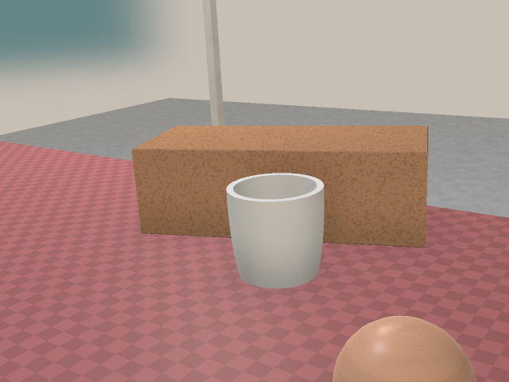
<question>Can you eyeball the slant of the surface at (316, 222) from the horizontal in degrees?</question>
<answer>88</answer>
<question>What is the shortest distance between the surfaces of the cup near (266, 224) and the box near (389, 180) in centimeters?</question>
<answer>2.2</answer>
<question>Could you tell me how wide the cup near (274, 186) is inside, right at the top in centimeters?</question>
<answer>5.6</answer>
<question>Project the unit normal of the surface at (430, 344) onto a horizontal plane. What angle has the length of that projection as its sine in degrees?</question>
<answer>23</answer>
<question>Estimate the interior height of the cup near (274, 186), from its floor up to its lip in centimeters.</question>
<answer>5.8</answer>
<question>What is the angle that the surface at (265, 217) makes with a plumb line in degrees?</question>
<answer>1</answer>
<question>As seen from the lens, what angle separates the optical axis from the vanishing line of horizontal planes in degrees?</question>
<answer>17</answer>
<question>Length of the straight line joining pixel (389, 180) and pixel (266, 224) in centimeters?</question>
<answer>11.2</answer>
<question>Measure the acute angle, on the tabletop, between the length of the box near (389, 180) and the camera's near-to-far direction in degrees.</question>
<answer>74</answer>
